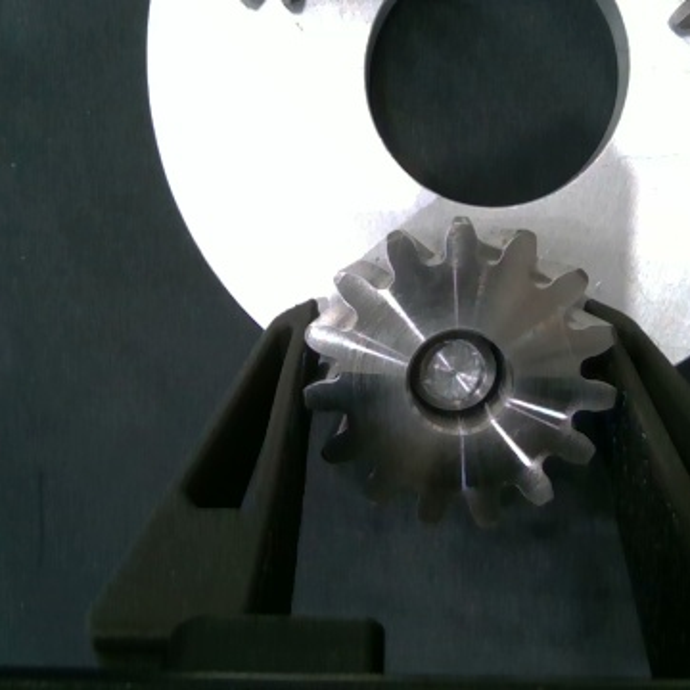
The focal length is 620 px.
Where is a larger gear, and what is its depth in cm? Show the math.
Location: (455, 334)
Endpoints: (456, 490), (465, 220)
Apparent size = √((465 - 456)² + (490 - 220)²) = 270 px
Real size ≈ 4.2 cm
Distance from the camera = focal length · real size / apparent size = 620 · 4.2 / 270 = 9.6 cm
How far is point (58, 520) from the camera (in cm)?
14.8
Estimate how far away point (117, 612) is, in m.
0.065
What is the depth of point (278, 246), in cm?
12.4
